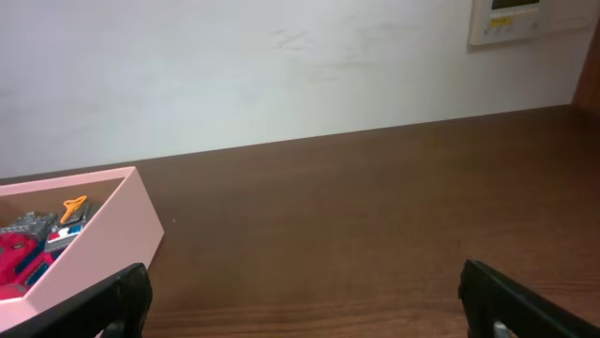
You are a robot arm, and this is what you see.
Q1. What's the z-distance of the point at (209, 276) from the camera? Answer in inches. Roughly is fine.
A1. 13 inches

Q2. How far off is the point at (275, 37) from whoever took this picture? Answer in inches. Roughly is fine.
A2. 21 inches

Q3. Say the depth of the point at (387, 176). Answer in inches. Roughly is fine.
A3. 18 inches

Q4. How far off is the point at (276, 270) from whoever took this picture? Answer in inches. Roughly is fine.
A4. 13 inches

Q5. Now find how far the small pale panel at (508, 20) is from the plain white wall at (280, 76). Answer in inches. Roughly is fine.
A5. 17 inches

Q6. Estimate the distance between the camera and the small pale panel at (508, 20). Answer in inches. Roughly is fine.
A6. 21 inches

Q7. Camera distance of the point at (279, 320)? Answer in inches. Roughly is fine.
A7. 11 inches

